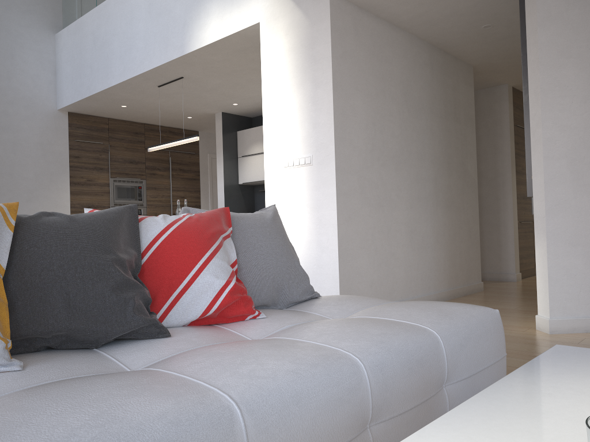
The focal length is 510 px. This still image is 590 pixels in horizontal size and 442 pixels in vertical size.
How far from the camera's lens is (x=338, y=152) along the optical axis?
3808mm

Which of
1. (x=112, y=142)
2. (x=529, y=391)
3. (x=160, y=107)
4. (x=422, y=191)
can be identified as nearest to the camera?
(x=529, y=391)

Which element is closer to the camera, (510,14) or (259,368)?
(259,368)

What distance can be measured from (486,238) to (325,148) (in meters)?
3.69

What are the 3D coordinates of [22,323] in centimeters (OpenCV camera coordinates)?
(-68, 26, 128)

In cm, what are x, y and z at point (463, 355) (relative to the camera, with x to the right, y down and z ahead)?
(55, 44, 166)

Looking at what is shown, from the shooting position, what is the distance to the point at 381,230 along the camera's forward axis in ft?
13.8

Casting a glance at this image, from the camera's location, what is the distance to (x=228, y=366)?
3.79 feet

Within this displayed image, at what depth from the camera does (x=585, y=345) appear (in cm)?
301

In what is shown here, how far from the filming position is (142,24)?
5.55m

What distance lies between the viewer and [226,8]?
4.60m

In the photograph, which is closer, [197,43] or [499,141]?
[197,43]

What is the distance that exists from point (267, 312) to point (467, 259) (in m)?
4.05

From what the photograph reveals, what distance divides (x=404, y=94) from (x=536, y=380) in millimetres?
3938

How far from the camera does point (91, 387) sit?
1005 millimetres

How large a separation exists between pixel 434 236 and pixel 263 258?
324 cm

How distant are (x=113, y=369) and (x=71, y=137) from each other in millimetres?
6690

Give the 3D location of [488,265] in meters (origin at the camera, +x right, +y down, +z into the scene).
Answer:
(2.51, 0.57, 6.64)

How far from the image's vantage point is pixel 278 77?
164 inches

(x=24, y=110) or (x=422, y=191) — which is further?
(x=24, y=110)

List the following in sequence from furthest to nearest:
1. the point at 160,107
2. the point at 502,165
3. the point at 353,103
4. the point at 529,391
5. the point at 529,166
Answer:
the point at 160,107
the point at 502,165
the point at 353,103
the point at 529,166
the point at 529,391

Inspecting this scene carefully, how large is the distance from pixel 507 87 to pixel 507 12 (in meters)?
2.35

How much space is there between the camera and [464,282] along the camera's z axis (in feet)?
17.4
